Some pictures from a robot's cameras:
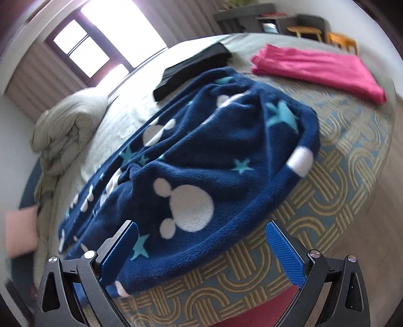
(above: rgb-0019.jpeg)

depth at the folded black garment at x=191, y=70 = 38.7 cm
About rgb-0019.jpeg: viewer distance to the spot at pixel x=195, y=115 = 26.1 cm
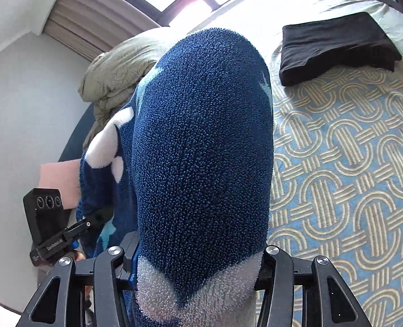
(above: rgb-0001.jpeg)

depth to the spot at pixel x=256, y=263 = 6.8 cm
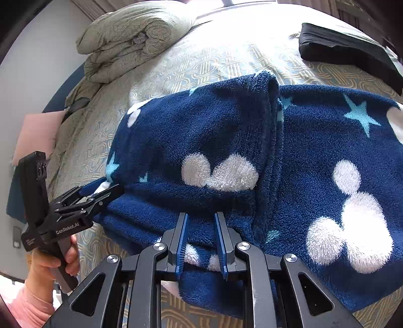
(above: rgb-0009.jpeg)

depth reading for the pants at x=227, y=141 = 12.4 cm
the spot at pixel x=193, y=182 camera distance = 12.9 cm
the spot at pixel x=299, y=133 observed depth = 11.8 cm
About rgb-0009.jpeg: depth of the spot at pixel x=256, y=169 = 10.9 cm
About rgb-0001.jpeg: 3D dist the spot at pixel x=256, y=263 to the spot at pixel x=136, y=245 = 6.2 cm
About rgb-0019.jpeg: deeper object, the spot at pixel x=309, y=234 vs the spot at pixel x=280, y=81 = the spot at pixel x=280, y=81
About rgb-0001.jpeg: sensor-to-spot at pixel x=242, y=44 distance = 7.5 cm
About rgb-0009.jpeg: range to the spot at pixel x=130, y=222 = 14.8 cm
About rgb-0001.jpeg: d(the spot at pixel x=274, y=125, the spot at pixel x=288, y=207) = 13.7 cm
